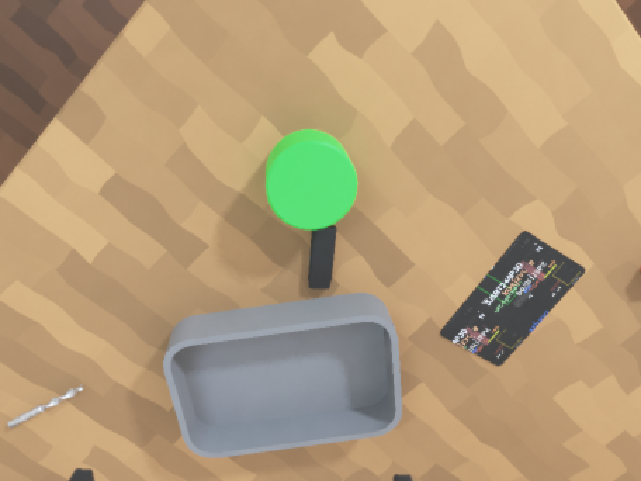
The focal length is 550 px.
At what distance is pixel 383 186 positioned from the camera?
0.329m

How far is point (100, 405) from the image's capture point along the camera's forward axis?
0.369m

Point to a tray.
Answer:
[284,376]

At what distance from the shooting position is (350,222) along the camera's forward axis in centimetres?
33.5

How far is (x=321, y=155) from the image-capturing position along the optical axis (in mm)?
286

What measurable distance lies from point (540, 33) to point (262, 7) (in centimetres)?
14.6

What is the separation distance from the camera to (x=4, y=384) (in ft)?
1.167

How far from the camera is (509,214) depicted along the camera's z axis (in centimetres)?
34.3

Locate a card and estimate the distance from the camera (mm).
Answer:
[512,298], 364 mm

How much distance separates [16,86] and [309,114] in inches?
35.01

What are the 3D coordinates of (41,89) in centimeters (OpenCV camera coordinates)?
(-50.2, -27.0, 99.2)

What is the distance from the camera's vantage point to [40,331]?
0.343 metres

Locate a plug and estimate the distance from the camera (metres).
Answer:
[321, 258], 0.335 metres

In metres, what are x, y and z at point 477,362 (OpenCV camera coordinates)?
(0.107, 0.084, 0.382)

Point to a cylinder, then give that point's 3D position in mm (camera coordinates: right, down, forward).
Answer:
[309, 180], at (-6, -31, 290)

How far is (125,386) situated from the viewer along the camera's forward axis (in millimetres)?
364

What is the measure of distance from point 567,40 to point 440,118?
2.94 inches
